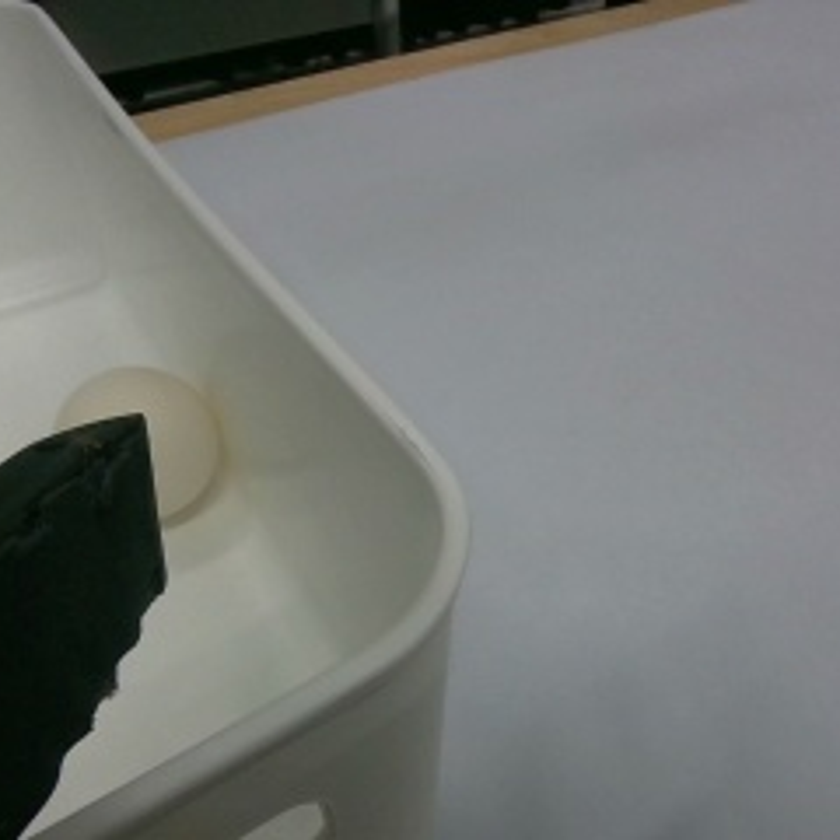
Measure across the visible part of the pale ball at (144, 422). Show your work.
Physical size ~ 4.1 cm
Edge pixels: (94, 378), (212, 483)
Size in pixels = sqrt((212 - 94)**2 + (483 - 378)**2) = 158 px
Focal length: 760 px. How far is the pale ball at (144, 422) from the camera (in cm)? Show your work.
Distance from the camera = focal length * physical size / size in pixels = 760 * 4.1 / 158 = 19.7 cm
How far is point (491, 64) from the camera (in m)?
0.481
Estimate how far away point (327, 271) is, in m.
0.302
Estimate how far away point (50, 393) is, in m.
0.246
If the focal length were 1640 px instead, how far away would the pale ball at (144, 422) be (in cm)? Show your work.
Distance from the camera = focal length * physical size / size in pixels = 1640 * 4.1 / 158 = 42.6 cm
